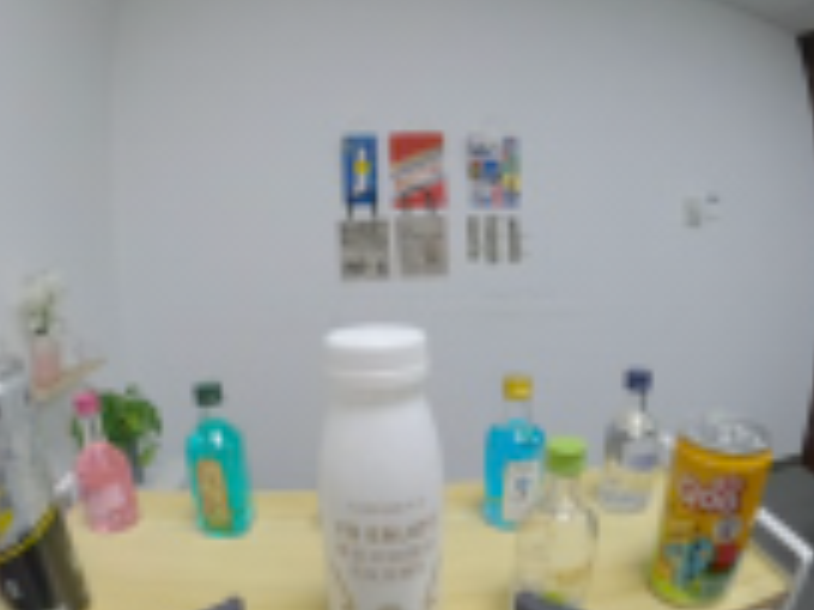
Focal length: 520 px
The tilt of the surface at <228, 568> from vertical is 90°.
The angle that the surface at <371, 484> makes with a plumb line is 11°.
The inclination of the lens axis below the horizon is 9°.
